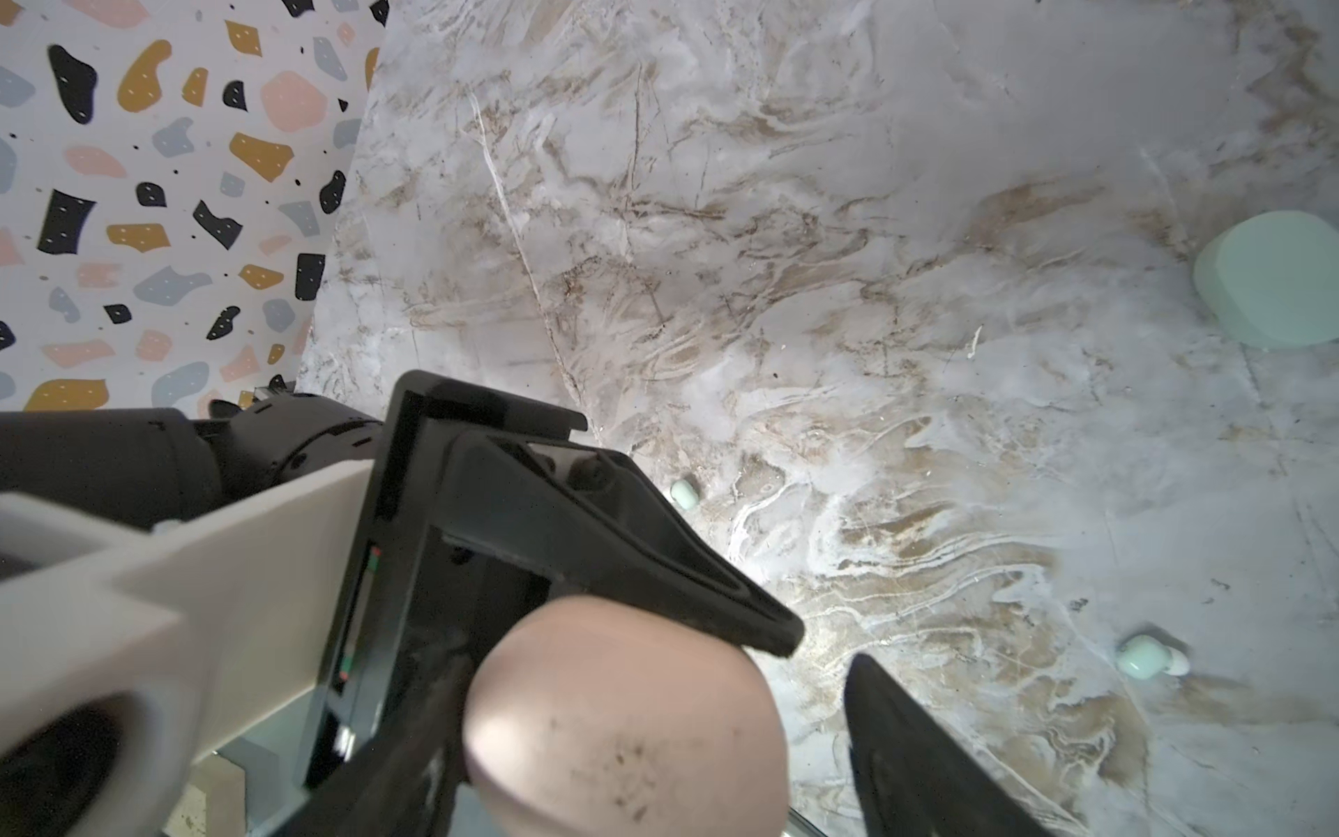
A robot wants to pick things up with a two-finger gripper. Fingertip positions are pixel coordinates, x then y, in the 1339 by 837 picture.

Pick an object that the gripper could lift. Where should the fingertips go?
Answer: [[1140, 611], [1156, 691]]

